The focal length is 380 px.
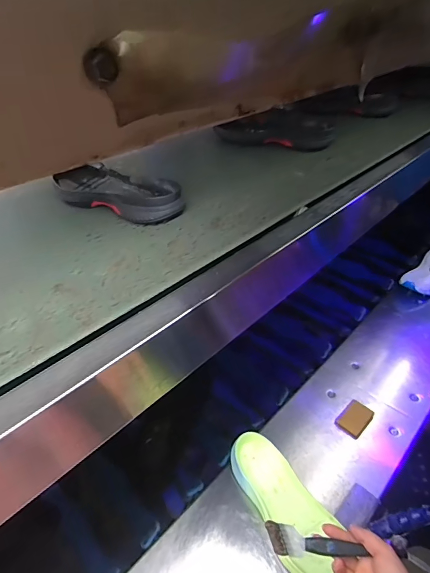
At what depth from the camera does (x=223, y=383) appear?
920 millimetres

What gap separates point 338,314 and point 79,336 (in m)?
0.91

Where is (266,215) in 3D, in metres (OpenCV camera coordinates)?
(0.083, -0.115, 0.617)

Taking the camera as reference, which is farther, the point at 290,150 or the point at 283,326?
the point at 283,326

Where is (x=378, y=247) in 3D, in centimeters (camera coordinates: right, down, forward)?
(56.0, -13.4, 128.8)

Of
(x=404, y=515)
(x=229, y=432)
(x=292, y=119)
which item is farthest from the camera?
(x=292, y=119)

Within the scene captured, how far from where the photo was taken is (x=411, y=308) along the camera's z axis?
108.6cm

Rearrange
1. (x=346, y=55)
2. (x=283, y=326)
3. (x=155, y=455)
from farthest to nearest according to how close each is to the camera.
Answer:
1. (x=283, y=326)
2. (x=155, y=455)
3. (x=346, y=55)

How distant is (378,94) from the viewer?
1.18 metres

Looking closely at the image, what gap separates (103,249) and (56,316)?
152 mm

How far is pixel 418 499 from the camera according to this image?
1031mm

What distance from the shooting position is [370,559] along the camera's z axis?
45.3cm

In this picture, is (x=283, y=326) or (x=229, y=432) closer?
(x=229, y=432)

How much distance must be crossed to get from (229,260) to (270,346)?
1.948 ft

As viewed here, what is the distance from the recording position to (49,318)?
43.8cm

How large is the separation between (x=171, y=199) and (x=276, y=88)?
378mm

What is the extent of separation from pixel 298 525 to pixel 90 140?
677 mm

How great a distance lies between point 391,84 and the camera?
112.9cm

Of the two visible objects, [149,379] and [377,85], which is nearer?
[149,379]

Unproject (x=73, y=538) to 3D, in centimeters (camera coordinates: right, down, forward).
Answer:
(-26.0, 46.4, 71.1)

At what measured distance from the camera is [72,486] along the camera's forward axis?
0.76m

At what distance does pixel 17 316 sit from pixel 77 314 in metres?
0.07

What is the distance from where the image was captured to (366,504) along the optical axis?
0.64 m
